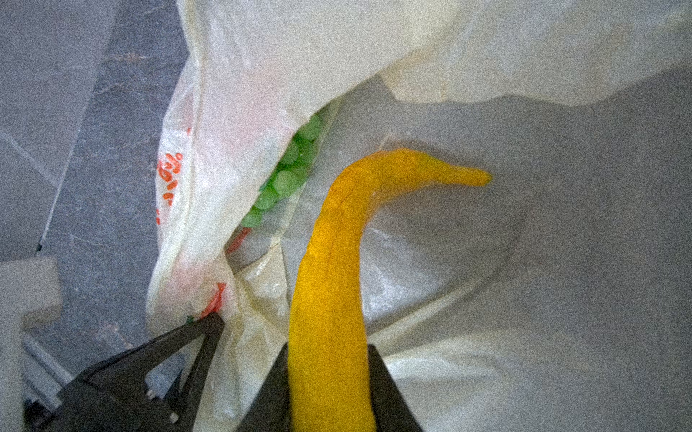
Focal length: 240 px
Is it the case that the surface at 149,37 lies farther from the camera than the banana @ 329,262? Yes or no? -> yes
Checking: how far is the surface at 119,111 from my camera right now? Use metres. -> 0.273 metres
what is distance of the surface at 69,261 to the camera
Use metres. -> 0.280 metres
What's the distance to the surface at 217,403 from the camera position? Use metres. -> 0.203 metres
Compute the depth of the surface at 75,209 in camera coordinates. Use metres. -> 0.283 metres
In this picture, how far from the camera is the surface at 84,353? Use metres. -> 0.266 metres
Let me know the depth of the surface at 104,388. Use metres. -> 0.133 metres
